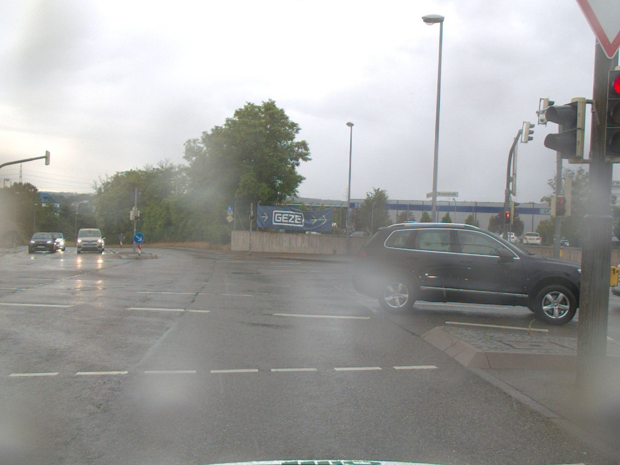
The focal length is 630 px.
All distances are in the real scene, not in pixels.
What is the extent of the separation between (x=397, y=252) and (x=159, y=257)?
26.3 m

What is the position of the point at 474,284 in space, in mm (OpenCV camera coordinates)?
(3090, 929, 11828)

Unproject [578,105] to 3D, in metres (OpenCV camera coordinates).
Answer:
(2.75, -1.25, 6.46)

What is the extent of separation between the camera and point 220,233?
51664 millimetres

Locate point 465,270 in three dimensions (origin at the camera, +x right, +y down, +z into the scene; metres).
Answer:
(2.94, 0.69, 11.87)

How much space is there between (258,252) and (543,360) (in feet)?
119

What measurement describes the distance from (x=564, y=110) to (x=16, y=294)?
13140mm

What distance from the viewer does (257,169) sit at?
49.1 m

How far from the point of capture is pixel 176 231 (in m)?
73.8

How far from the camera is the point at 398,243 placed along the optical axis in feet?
41.0

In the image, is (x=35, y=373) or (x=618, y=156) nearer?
(x=618, y=156)

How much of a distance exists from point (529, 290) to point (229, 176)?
44.6 metres

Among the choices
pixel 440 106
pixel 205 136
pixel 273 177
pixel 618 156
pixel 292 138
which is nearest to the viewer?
pixel 618 156

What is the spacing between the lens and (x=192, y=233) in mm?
68103

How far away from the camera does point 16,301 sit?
1368 centimetres

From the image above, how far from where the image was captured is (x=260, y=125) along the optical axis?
46756mm

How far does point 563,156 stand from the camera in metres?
6.53

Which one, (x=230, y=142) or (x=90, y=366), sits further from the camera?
(x=230, y=142)

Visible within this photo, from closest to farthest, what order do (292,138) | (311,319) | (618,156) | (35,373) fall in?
(618,156)
(35,373)
(311,319)
(292,138)

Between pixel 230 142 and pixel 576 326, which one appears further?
pixel 230 142

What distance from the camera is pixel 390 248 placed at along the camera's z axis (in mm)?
12309

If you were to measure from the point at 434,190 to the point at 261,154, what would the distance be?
28374mm

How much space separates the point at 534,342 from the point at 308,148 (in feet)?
142
